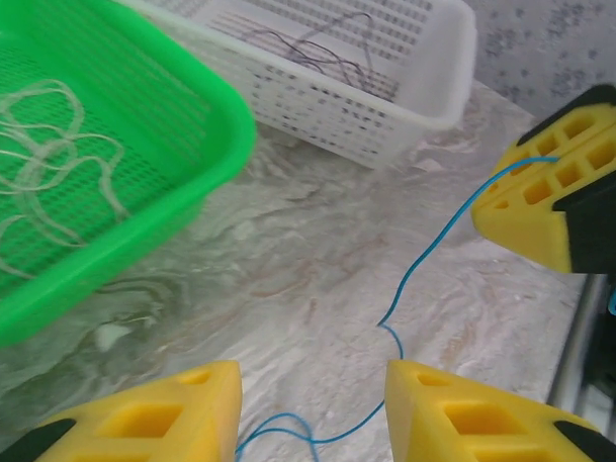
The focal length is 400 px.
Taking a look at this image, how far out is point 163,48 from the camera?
1.015 feet

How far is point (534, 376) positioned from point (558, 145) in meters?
0.257

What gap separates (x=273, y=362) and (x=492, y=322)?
202 millimetres

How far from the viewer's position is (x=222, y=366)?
8.5cm

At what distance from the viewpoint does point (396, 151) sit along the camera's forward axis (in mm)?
380

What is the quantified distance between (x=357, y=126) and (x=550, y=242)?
0.244 meters

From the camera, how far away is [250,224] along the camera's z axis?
35.4cm

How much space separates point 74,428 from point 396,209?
0.369 metres

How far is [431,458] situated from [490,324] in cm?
33.0

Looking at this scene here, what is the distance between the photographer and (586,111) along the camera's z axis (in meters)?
0.154

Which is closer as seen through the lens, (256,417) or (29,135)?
(256,417)

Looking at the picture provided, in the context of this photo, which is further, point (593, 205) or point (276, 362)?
point (276, 362)

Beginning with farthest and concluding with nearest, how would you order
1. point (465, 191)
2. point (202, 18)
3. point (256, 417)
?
point (202, 18) → point (465, 191) → point (256, 417)

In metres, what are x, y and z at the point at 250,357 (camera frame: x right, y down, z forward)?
(-0.042, 0.093, 0.290)

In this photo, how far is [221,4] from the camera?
20.47 inches

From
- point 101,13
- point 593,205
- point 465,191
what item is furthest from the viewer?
point 465,191

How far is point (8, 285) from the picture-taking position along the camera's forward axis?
0.273 m

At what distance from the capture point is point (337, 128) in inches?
14.94

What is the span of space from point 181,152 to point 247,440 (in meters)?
0.238

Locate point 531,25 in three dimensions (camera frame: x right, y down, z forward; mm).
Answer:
(322, -296, 568)

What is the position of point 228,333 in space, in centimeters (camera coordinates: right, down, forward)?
(-6.0, 7.6, 29.6)

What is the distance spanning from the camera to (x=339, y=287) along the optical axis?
340 millimetres
